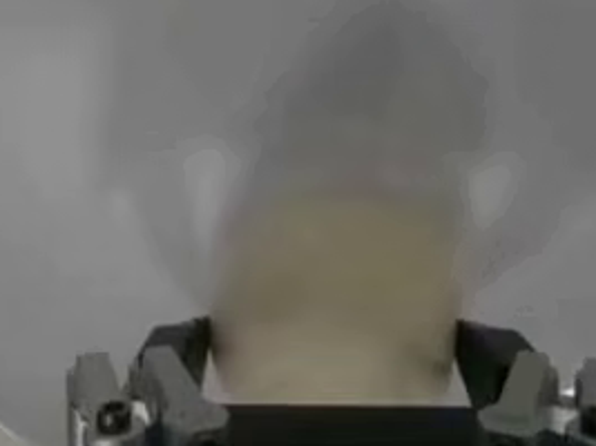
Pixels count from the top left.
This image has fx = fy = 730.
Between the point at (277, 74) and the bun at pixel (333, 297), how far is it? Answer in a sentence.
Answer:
The bun at pixel (333, 297) and the point at (277, 74) are 3 in apart.
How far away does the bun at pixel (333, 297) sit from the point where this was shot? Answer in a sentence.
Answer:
Measured from the camera, the bun at pixel (333, 297) is 9 in away.
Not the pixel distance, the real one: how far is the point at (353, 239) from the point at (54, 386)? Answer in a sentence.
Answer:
The actual distance between the point at (353, 239) and the point at (54, 386) is close to 4 in.
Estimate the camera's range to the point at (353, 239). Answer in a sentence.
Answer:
The camera depth at the point at (353, 239) is 9 in.
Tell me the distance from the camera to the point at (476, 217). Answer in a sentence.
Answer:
Measured from the camera, the point at (476, 217) is 10 in away.
